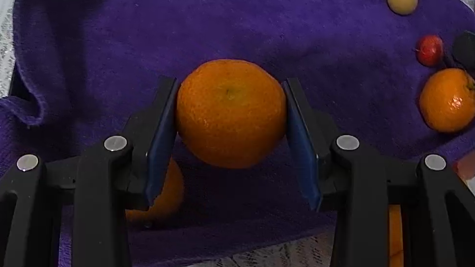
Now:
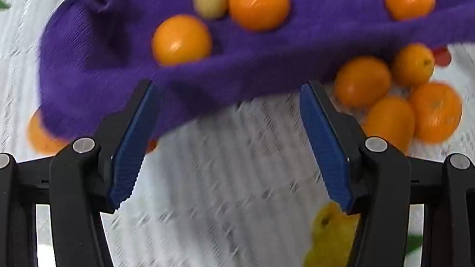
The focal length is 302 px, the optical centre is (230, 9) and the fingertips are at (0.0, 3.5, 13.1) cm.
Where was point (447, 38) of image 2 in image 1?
out of view
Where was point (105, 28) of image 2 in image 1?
[43, 138]
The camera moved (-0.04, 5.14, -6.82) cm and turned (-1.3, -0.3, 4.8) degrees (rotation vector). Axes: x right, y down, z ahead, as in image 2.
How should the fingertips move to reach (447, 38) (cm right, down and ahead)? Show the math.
In image 1: out of view, so can't triangulate
Estimated depth ≈ 21.1 cm
Right of the camera ≈ 18.8 cm
Down from the camera ≈ 2.5 cm
From the fingertips = (right, down, depth) - fingertips = (18.8, 2.5, 21.1) - (0.0, 3.5, 13.1) = (18.8, -1.0, 8.0) cm
Between the fingers? no
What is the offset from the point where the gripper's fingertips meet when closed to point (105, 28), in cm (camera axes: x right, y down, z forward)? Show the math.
In image 1: (43, 138)
Lens distortion: too large to triangulate
Estimated depth ≈ 17.5 cm
Right of the camera ≈ -7.7 cm
Down from the camera ≈ 1.2 cm
From the fingertips = (right, down, depth) - fingertips = (-7.7, 1.2, 17.5) - (0.0, 3.5, 13.1) = (-7.7, -2.3, 4.4) cm
Between the fingers? no
